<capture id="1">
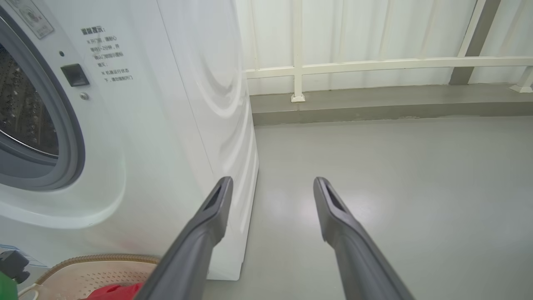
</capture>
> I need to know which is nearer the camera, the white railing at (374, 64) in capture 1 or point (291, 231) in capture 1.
Point (291, 231) in capture 1 is the nearer one.
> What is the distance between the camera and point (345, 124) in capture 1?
Its depth is about 96.5 cm.
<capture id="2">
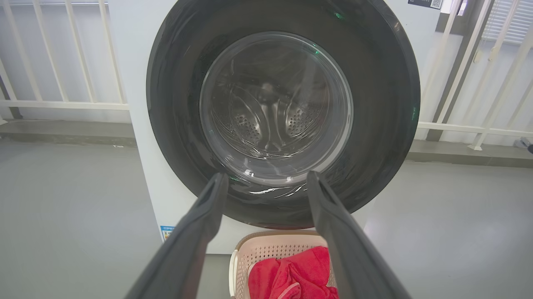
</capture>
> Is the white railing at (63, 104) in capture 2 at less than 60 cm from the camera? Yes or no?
no
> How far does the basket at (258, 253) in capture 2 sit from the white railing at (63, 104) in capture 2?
Around 142.3 cm.
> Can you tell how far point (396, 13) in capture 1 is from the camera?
85.7 cm, roughly.
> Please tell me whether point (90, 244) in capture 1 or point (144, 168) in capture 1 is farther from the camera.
My answer is point (90, 244) in capture 1.
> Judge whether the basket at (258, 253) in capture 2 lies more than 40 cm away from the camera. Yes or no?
yes
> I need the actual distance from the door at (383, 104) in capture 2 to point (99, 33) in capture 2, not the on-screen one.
I get 135.5 cm.
